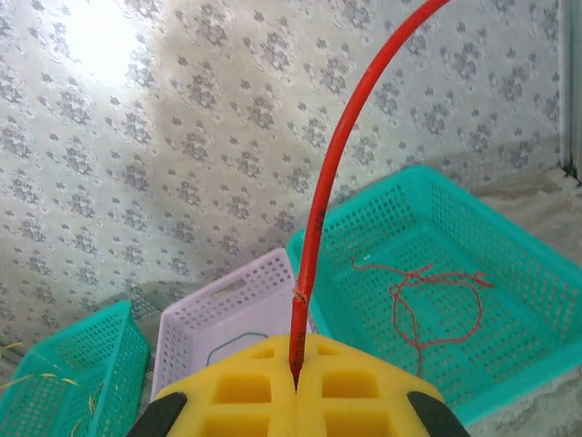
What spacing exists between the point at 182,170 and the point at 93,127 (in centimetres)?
13.9

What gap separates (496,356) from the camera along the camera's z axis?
0.415 metres

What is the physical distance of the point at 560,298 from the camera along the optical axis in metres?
0.367

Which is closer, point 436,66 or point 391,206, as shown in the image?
point 436,66

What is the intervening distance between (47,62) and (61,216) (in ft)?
0.855

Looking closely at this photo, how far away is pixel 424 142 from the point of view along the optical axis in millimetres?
562

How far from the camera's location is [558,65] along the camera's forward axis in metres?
0.500

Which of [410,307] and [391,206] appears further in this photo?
[391,206]

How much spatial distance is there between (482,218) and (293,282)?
330 mm

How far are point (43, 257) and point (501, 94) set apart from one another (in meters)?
0.832

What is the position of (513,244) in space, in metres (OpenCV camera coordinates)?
(0.257, 0.030, 0.409)

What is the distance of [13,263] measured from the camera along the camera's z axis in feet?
2.187

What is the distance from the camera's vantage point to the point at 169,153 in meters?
0.550

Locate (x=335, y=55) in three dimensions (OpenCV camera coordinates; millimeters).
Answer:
(58, -221, 477)

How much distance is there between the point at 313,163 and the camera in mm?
574

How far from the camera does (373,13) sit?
1.474ft

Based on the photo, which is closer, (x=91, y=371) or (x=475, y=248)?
(x=475, y=248)
